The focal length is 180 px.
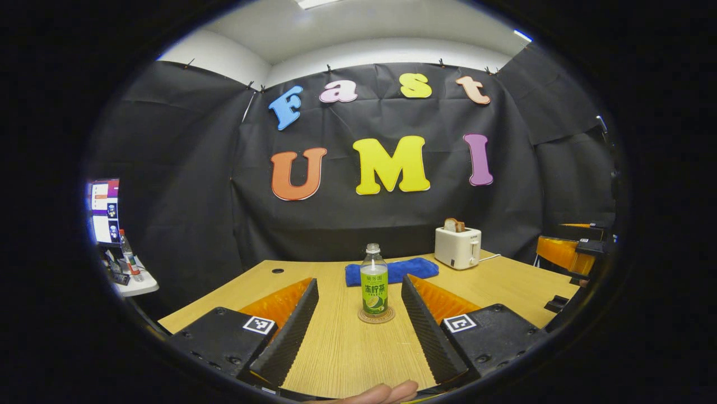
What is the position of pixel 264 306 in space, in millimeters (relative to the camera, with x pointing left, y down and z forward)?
(64, 79, 91)

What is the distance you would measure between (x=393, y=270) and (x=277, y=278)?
0.430 metres

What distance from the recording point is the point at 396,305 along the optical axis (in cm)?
38.4

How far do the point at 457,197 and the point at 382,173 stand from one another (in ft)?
1.202

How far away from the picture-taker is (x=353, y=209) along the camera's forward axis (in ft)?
2.471

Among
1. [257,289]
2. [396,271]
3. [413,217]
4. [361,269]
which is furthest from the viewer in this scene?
[413,217]

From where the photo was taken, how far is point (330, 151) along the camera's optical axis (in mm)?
792

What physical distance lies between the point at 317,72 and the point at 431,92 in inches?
29.91

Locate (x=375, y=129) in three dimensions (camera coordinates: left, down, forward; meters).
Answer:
(-0.079, -0.398, 0.763)

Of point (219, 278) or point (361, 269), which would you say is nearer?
point (361, 269)

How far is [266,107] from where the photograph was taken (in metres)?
0.865

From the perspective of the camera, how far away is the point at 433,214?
2.390 ft

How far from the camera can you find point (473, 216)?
726 mm

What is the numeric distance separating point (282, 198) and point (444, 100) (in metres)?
1.041

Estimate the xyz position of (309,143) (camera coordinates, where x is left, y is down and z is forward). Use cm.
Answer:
(24.0, -33.8, 80.9)

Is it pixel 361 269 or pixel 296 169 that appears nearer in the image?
pixel 361 269

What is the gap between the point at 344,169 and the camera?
0.773 meters

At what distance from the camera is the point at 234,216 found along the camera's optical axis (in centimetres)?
75.8

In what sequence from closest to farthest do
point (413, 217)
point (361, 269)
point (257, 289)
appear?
point (361, 269)
point (257, 289)
point (413, 217)

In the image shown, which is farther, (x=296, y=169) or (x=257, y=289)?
(x=296, y=169)

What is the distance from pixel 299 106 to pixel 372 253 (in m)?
0.960

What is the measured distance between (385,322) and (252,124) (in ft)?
3.999

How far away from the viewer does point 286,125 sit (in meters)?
0.833
